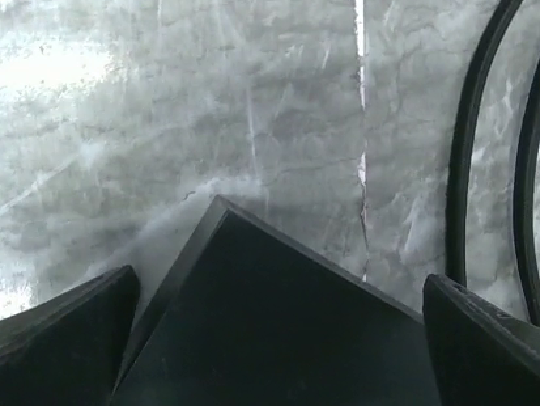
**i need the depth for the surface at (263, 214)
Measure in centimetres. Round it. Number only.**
16

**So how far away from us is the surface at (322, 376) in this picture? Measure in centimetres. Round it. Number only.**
15

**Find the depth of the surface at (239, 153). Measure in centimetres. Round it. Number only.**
16

